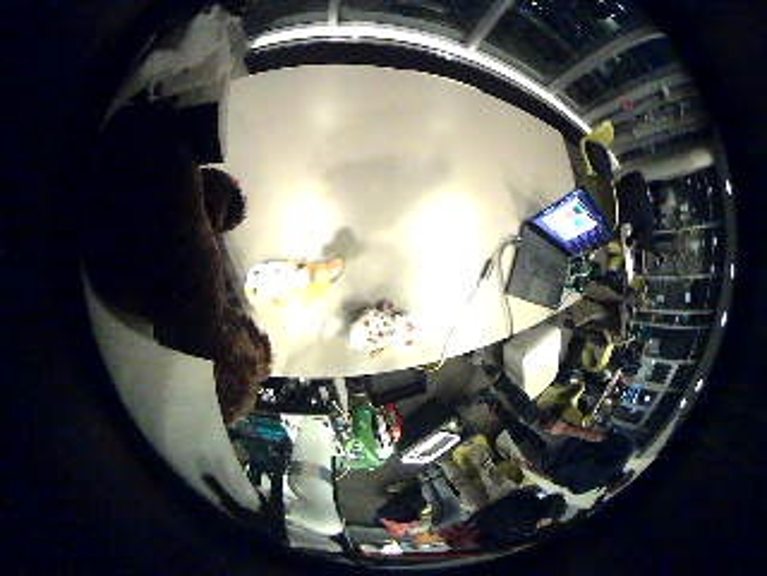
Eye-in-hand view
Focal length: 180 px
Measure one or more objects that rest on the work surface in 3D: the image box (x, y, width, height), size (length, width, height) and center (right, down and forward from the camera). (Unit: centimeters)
1. orange and white plush toy: [244, 259, 101, 43], [21.3, 7.9, 8.4], [-18.8, -1.7, 37.3] cm

